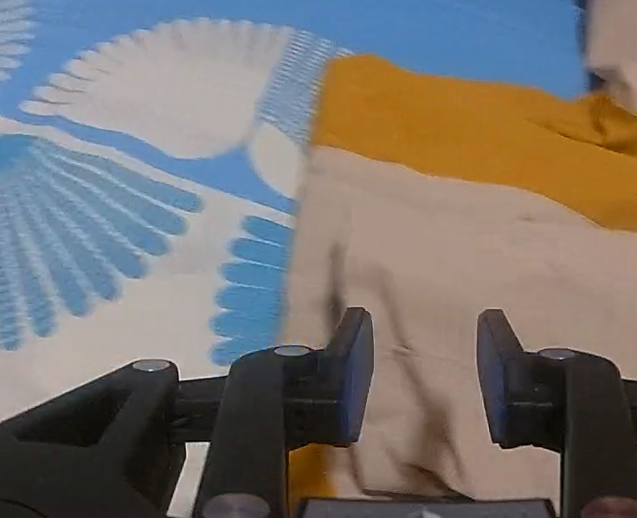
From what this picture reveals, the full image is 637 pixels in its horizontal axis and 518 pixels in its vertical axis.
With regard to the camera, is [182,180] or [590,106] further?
[590,106]

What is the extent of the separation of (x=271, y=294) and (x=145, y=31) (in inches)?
9.15

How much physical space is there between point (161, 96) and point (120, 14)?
0.102 meters

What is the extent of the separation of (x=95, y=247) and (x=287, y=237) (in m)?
0.099

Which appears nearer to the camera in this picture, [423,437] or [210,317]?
[423,437]

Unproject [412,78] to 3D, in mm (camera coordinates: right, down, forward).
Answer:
(57, -112, 386)

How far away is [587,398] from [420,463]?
0.152m

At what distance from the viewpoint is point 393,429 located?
0.774 ft

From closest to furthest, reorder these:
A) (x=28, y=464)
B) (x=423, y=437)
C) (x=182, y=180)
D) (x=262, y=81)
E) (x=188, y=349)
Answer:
(x=28, y=464) → (x=423, y=437) → (x=188, y=349) → (x=182, y=180) → (x=262, y=81)

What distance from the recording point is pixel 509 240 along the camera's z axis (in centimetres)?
30.1

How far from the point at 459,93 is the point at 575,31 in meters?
0.213

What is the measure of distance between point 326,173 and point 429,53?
185mm

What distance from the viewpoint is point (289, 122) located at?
1.266ft

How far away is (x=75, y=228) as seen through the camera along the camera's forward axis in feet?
1.029

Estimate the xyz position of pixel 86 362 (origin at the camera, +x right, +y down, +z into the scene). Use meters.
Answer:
(-0.104, 0.047, 0.270)

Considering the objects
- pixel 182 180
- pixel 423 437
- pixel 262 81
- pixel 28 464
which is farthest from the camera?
pixel 262 81

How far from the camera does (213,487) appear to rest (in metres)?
0.072

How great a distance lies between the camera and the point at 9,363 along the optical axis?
10.34 inches

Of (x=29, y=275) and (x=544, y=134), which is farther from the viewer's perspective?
(x=544, y=134)

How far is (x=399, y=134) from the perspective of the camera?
1.148 feet

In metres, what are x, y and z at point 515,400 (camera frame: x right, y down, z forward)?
(0.031, 0.023, 0.098)

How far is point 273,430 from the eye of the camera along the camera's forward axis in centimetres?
8.4

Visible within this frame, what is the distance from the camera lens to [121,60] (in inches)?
15.77
